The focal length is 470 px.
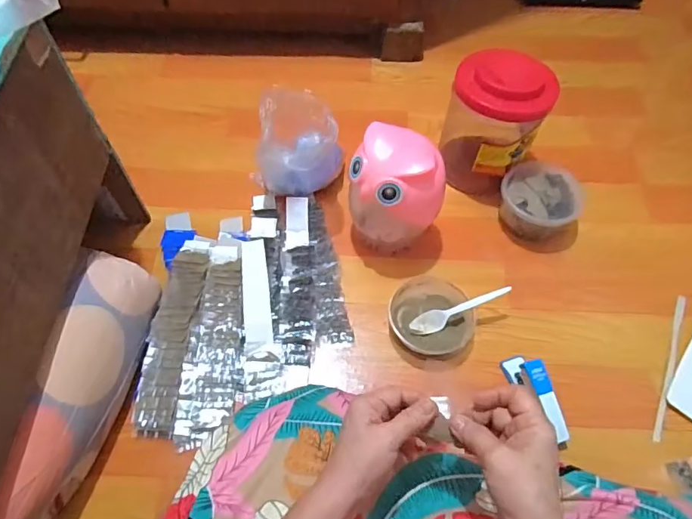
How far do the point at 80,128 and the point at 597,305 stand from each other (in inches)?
28.30

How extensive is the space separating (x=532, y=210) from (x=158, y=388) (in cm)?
57.7

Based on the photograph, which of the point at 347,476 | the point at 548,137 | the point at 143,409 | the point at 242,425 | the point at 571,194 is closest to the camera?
the point at 347,476

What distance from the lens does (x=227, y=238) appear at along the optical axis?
715 mm

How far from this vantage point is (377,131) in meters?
0.612

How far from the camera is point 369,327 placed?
26.28 inches

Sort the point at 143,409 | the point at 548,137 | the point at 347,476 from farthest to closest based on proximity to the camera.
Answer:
1. the point at 548,137
2. the point at 143,409
3. the point at 347,476

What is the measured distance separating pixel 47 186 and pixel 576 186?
0.693 meters

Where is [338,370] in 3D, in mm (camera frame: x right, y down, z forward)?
(-11, 150, 632)

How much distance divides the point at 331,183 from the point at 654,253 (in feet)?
1.661

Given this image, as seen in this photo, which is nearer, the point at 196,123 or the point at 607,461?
the point at 607,461

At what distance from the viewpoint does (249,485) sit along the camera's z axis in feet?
1.389

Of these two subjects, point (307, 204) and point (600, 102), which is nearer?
point (307, 204)

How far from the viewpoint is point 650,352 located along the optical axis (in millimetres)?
649

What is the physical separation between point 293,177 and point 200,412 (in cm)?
35.2

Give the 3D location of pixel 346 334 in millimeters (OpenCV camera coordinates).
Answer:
(0, 104, 655)

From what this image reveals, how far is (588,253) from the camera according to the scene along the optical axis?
28.90 inches

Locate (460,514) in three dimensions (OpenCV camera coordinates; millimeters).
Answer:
(112, 251, 463)

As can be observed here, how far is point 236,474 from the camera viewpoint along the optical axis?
1.426 feet

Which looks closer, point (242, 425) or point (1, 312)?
point (1, 312)

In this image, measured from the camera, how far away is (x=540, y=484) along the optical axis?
363mm

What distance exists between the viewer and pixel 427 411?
1.379 ft

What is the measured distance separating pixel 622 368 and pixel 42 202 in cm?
72.4
